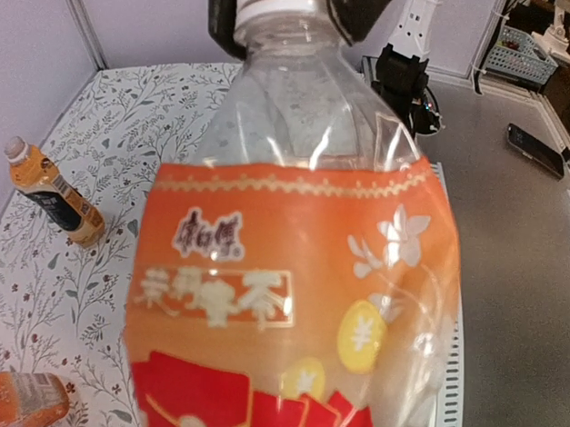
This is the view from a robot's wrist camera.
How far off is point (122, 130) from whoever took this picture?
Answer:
0.557 metres
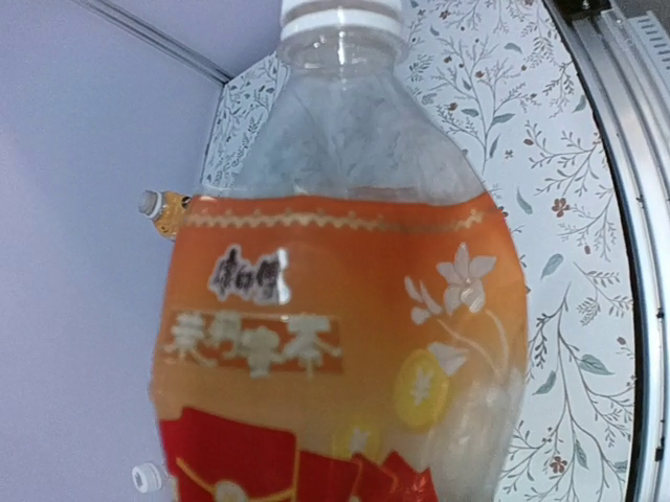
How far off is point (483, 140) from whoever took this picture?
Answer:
0.358 metres
